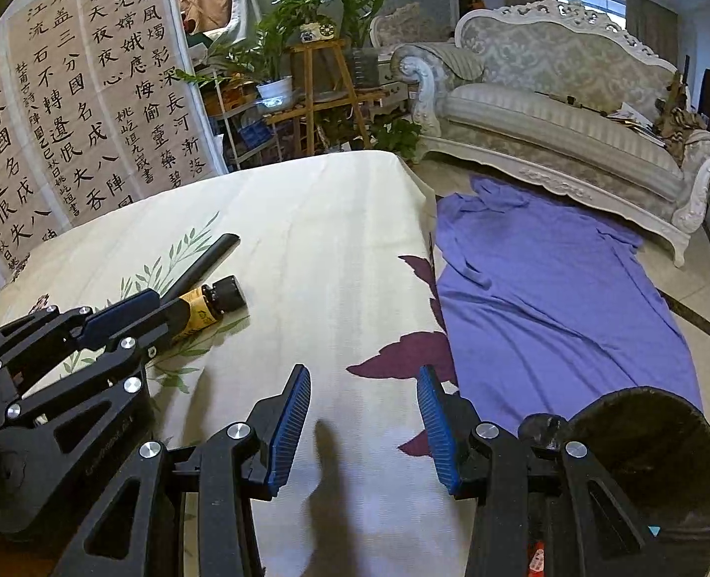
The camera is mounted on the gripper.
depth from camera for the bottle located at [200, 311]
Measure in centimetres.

Somewhere near 16.2 cm.

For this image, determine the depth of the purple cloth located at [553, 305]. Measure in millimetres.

868 mm.

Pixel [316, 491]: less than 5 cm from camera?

nope

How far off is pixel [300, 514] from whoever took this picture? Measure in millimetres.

Close to 98 mm.

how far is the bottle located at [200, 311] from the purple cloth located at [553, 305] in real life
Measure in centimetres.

Best guess: 102.9 cm.

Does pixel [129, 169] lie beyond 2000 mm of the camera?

nope

